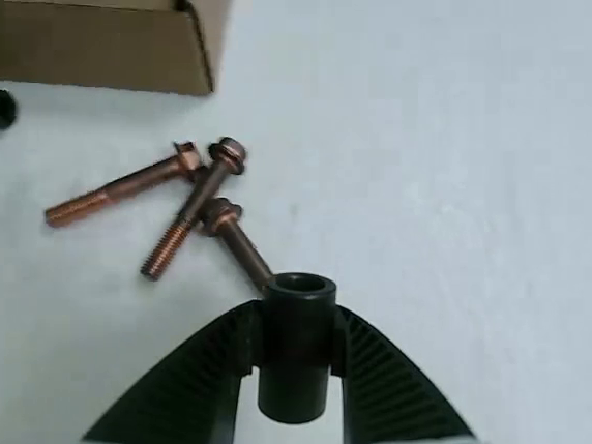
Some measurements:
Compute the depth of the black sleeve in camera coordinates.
12.6 centimetres.
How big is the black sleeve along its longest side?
4.3 centimetres.
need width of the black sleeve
2.0 centimetres.
